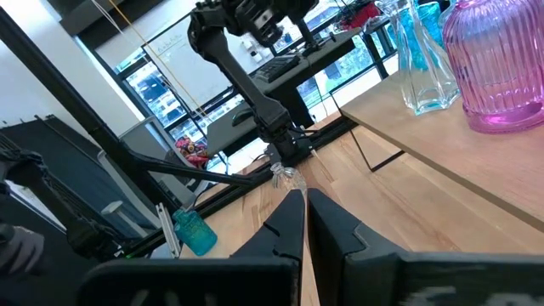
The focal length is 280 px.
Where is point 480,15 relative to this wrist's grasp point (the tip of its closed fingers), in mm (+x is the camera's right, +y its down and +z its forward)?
(135, -117, 86)

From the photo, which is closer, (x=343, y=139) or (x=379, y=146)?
(x=379, y=146)

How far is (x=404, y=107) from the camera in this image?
13.97 inches

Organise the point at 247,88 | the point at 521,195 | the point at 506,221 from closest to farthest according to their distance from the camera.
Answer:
the point at 521,195 → the point at 506,221 → the point at 247,88

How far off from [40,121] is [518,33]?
3717 millimetres

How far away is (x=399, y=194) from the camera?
443 millimetres

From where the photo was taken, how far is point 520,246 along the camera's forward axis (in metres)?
0.288

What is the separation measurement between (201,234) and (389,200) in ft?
1.344

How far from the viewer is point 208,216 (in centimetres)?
77.2

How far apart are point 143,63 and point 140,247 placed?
2.979 m

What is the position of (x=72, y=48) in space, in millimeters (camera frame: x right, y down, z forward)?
(-2243, -1154, 2991)

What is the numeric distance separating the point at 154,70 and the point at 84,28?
2.710 ft

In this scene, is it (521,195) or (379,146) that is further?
(379,146)

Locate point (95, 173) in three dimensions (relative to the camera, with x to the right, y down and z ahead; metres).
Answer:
(-1.941, 0.221, 2.925)

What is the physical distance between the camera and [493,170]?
0.203m

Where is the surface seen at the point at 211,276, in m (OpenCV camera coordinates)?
(-0.008, 0.016, 0.035)

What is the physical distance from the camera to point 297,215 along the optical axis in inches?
3.14

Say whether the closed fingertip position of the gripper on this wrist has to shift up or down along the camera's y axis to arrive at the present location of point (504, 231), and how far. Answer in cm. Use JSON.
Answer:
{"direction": "down", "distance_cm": 7.0}

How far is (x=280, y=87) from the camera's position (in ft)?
3.521

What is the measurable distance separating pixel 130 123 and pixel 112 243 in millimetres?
2853

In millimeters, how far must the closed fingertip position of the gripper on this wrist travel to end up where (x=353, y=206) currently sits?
399

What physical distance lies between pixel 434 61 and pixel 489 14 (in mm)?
121

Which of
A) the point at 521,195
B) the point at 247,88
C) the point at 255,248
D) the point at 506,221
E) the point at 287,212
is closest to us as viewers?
the point at 255,248

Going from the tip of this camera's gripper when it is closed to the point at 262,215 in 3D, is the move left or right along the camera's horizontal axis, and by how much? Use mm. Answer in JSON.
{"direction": "left", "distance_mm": 43}

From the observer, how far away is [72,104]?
622 mm

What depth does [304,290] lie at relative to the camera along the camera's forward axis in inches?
15.43

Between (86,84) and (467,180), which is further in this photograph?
(86,84)
